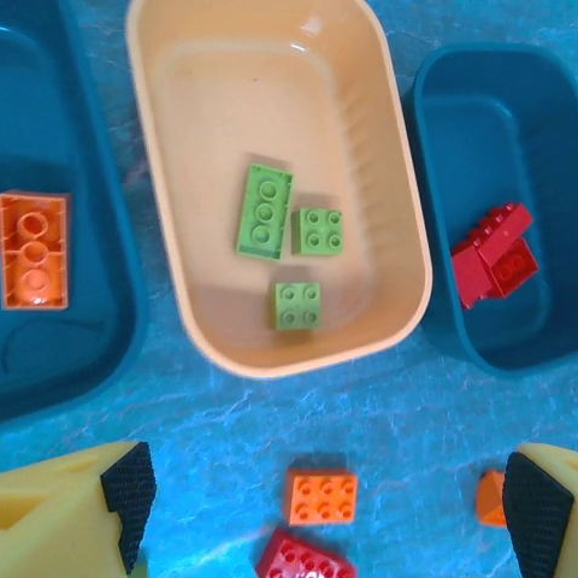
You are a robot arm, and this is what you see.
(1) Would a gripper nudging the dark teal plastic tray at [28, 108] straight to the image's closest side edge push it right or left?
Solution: left
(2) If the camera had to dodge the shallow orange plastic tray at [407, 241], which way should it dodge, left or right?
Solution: left
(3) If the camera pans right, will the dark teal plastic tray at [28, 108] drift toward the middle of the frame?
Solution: no
